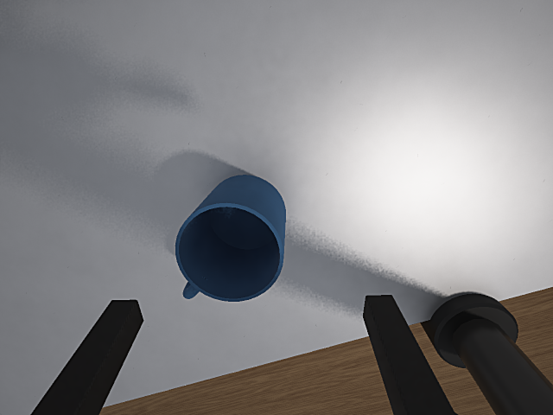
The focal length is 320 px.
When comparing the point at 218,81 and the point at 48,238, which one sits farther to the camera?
the point at 48,238

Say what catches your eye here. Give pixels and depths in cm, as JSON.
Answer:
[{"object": "mug", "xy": [233, 240], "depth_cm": 34.4}]

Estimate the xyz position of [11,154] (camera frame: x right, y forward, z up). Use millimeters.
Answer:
(-276, 329, 55)

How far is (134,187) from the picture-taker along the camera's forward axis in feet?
1.096

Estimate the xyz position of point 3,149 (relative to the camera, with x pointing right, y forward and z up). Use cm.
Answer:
(-28.4, 32.8, 6.1)

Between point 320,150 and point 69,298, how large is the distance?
13.64 inches

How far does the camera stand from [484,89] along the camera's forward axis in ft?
0.945

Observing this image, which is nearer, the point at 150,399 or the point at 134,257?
the point at 134,257

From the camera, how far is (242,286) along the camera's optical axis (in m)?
0.276

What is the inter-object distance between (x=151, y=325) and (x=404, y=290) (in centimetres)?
30.6

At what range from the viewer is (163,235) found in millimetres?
351

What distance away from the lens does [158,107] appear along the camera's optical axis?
307 mm

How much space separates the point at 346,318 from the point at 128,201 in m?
0.280

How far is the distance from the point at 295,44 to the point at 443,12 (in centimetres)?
12.8

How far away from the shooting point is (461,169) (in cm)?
31.2

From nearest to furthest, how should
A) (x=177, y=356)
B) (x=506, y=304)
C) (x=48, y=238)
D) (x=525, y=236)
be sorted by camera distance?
(x=525, y=236)
(x=48, y=238)
(x=177, y=356)
(x=506, y=304)

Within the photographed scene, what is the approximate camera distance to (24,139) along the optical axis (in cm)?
32.4

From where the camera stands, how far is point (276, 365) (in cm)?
128.7
